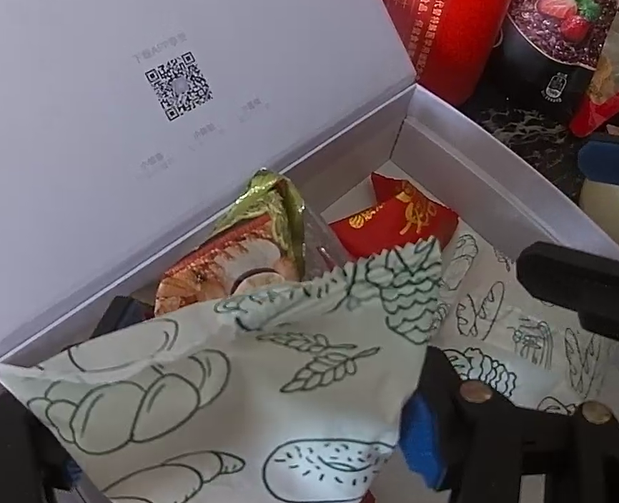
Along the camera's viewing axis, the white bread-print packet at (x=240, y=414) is 75mm out.
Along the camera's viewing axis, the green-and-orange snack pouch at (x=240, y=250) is 134mm out.
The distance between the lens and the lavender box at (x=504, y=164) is 188mm.
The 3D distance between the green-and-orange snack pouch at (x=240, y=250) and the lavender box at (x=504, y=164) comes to 131mm.
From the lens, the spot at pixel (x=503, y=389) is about 143mm away.
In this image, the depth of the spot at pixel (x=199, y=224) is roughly 146mm.
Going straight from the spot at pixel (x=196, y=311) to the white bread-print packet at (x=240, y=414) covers 22mm.
